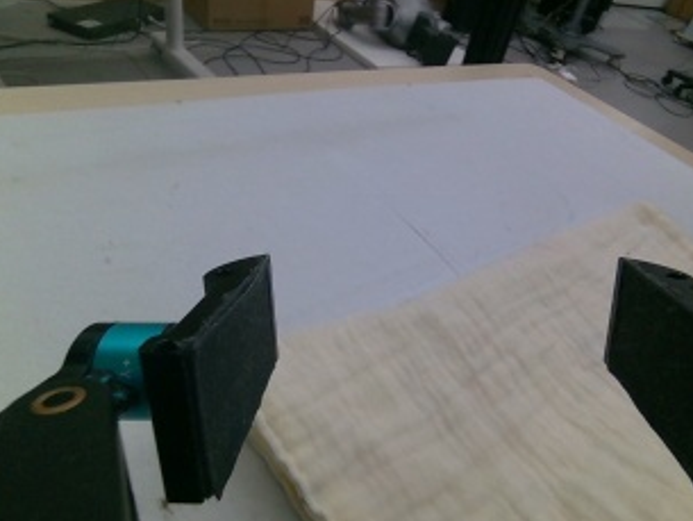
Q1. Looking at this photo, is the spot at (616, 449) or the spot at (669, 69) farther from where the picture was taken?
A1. The spot at (669, 69), I'd say.

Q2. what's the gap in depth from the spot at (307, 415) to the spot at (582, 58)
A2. The gap is 2893 mm.

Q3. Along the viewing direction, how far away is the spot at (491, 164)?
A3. It's 353 mm away.

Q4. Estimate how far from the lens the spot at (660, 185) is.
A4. About 382 mm.

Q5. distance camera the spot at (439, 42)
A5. I'd say 2198 mm.

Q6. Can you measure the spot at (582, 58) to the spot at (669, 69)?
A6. Close to 652 mm.

